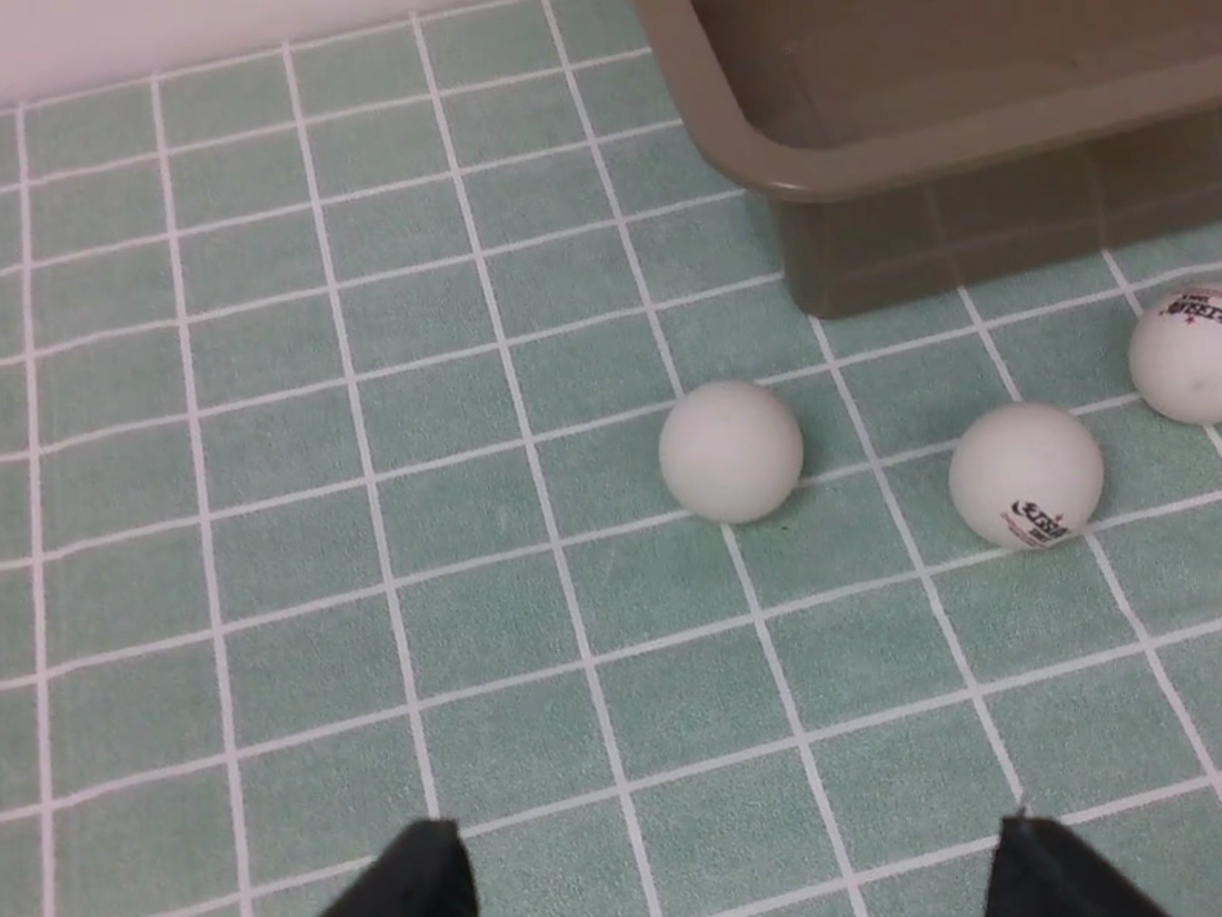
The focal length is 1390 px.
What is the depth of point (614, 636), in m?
0.380
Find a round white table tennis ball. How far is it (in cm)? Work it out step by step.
Location: (1030, 451)
Opposite edges: (950, 476), (1102, 476)
Apparent span = 1102 - 950 = 152 px
Real span ≈ 3.9 cm
Depth = focal length · real span / apparent span = 1390 · 3.9 / 152 = 35.7 cm
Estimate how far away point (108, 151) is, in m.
0.489
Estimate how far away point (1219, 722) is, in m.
0.360
